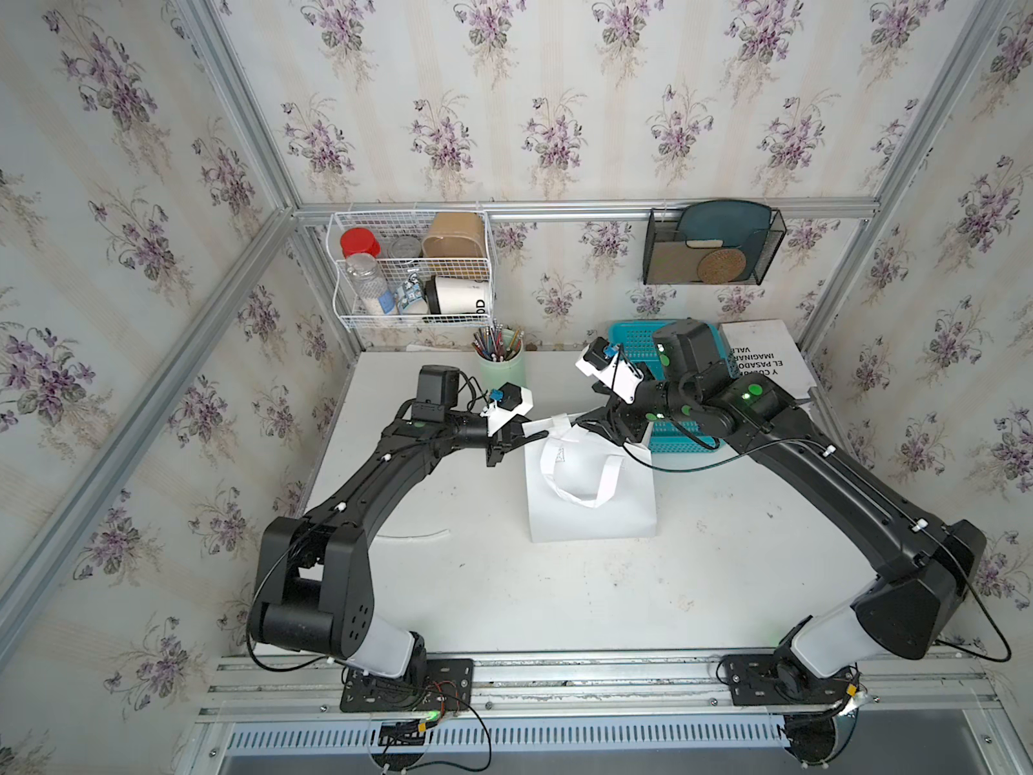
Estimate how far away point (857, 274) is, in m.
1.07
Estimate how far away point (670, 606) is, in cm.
82.7
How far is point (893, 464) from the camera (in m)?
0.97
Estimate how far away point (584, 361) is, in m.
0.61
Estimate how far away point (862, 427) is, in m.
1.07
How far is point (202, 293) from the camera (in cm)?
74.9
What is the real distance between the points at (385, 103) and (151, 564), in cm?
81.9
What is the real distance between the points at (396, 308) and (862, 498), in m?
0.86
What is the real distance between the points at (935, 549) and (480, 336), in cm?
84.1
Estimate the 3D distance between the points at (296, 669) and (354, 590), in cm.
9.8
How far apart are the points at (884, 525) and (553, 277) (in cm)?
85.9
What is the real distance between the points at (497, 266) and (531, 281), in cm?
9.4
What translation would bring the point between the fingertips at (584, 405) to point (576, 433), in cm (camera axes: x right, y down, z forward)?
-1.2, 4.2, -1.8
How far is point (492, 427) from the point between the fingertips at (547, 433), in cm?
10.4
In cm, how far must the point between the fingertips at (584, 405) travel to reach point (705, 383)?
21.8
